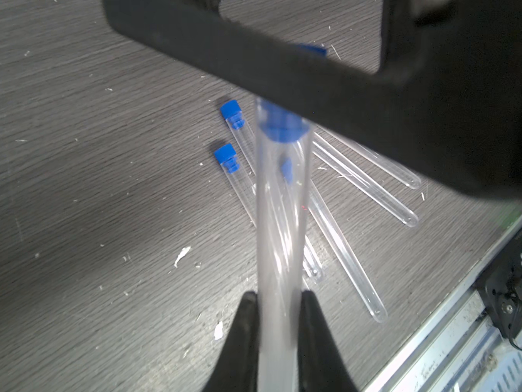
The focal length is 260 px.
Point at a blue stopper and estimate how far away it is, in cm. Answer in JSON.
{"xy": [224, 155], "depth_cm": 20.5}
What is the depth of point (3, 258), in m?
0.16
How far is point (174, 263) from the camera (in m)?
0.19
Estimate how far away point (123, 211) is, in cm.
18.2
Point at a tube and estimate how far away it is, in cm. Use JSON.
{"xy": [371, 189], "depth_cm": 25.4}
